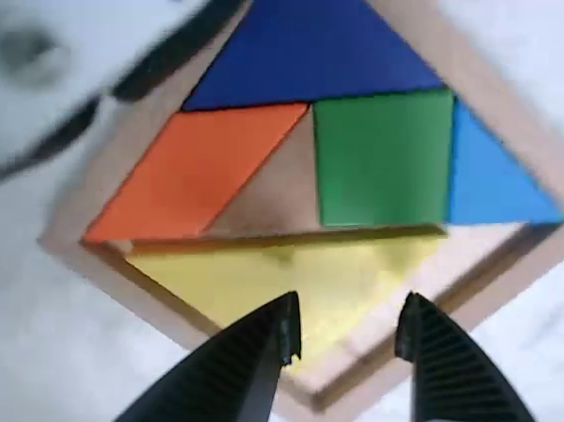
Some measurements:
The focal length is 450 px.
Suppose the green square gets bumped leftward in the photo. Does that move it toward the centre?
yes

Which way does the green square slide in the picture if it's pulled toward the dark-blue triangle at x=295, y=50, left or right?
left

